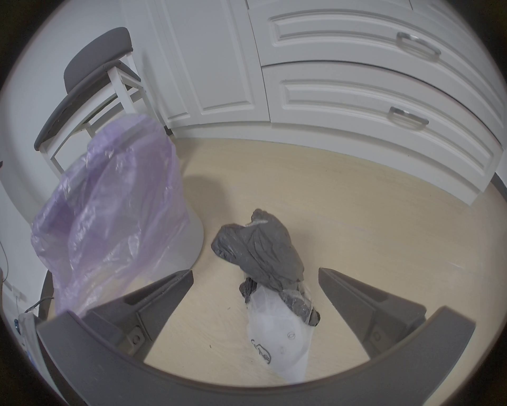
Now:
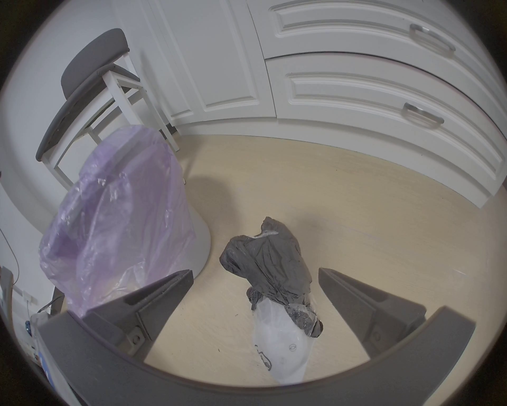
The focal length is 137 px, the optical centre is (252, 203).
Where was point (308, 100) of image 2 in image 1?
[300, 105]
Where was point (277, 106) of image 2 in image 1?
[271, 111]
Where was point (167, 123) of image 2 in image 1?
[164, 125]
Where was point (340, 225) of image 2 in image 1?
[330, 219]
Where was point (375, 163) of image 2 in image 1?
[363, 164]
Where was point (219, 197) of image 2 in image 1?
[213, 195]
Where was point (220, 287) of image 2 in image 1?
[212, 280]
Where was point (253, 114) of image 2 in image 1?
[248, 118]
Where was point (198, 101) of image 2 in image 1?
[196, 105]
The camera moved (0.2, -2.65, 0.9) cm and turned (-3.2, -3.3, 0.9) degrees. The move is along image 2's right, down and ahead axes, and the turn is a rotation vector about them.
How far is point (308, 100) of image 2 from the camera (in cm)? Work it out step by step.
Same point in image 1: (300, 105)
Lens distortion: too large to triangulate
Estimated depth ≈ 30.0 cm
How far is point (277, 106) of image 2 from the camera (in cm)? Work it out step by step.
Same point in image 1: (271, 111)
Lens distortion: too large to triangulate
Estimated depth ≈ 36.3 cm
